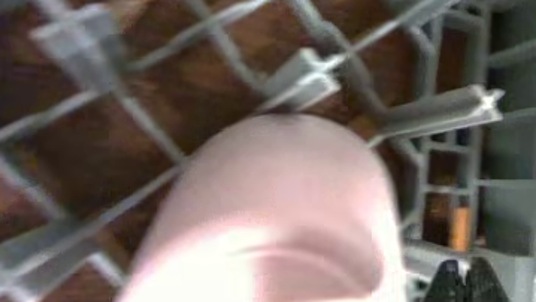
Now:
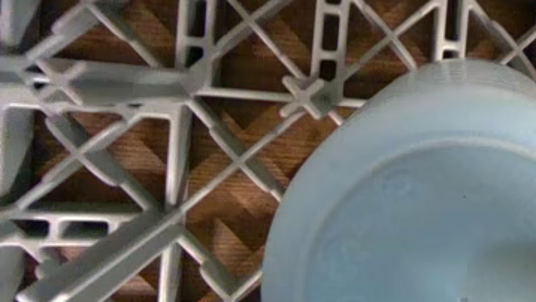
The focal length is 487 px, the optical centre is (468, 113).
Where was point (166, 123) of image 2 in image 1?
out of view
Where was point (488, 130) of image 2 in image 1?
moved
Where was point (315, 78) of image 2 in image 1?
out of view
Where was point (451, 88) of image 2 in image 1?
moved
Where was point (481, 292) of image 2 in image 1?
out of view
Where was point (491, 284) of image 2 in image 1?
out of view
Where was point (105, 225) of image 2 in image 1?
out of view
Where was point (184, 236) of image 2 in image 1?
out of view
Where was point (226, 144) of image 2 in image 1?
out of view
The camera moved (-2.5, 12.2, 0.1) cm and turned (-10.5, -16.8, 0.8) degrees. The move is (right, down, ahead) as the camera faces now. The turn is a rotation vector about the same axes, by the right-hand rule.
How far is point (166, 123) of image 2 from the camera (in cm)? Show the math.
Same point in image 1: out of view, so can't triangulate
Estimated depth ≈ 18.8 cm
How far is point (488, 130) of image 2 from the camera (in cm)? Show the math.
Same point in image 1: it moved, so can't triangulate
Estimated depth ≈ 6.4 cm
